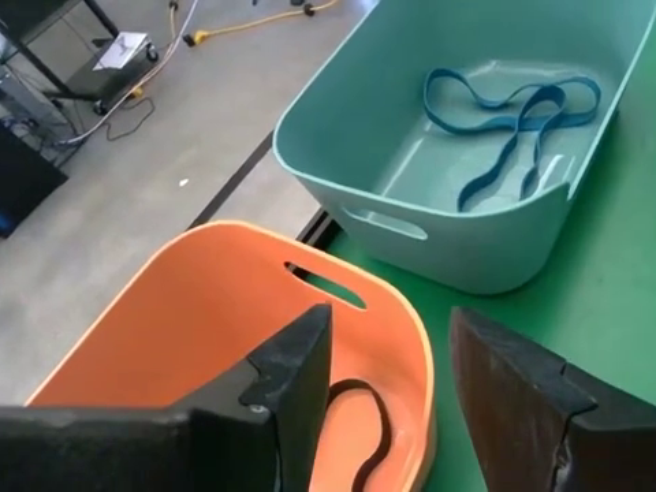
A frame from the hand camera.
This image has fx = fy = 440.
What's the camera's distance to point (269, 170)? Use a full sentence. From the viewpoint of this photo, point (269, 170) is 180.1cm away.
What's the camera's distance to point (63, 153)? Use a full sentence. From the viewpoint of this photo, point (63, 153) is 250.3cm away.
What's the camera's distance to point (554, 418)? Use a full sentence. From the viewpoint of this photo, point (554, 418) is 6.0cm away.
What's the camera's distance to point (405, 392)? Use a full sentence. From the viewpoint of this photo, point (405, 392) is 27.9cm away.
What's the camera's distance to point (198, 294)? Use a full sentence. From the viewpoint of this photo, point (198, 294) is 29.2cm away.
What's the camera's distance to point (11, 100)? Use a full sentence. From the viewpoint of this photo, point (11, 100) is 244.4cm away.
